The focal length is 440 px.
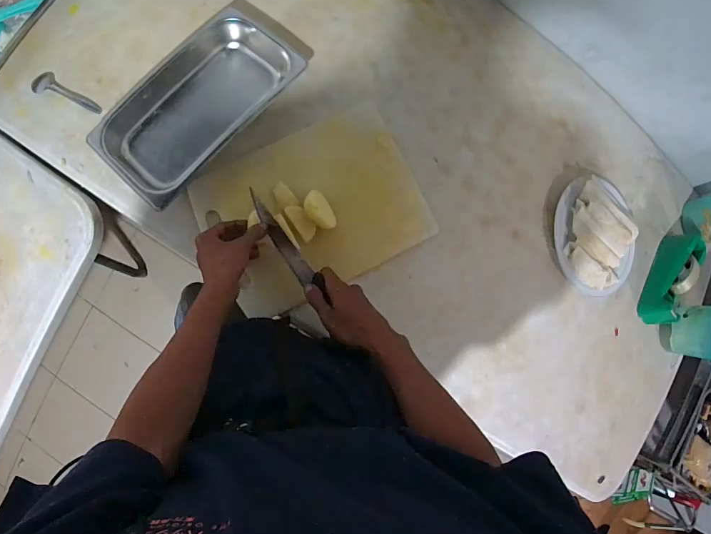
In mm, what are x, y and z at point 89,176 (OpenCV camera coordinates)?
(-424, -149, 607)

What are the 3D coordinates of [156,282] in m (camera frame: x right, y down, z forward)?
(-0.650, 0.052, 1.338)

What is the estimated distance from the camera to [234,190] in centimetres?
64.3

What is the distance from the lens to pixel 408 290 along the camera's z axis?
0.71 m

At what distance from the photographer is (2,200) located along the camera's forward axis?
565mm

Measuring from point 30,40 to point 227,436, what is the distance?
0.80 m

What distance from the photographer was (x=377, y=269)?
69.7cm

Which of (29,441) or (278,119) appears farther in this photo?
(29,441)

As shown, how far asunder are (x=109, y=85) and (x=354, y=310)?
0.56 metres

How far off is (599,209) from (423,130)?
1.216 ft

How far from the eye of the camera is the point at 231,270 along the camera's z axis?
533 millimetres

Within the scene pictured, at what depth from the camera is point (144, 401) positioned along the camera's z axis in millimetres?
367

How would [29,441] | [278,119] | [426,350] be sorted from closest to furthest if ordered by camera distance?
[278,119], [426,350], [29,441]

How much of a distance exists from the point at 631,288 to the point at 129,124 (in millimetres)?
1019

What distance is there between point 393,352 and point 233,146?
38.3 cm

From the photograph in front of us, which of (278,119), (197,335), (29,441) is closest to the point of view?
(197,335)

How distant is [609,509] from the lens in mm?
1513

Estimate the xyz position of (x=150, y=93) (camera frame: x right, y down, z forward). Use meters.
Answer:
(-0.317, -0.281, 0.608)

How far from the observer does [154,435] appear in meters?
0.35

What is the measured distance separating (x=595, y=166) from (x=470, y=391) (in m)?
0.53

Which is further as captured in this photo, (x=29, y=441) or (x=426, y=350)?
(x=29, y=441)

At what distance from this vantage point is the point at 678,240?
84.3 centimetres
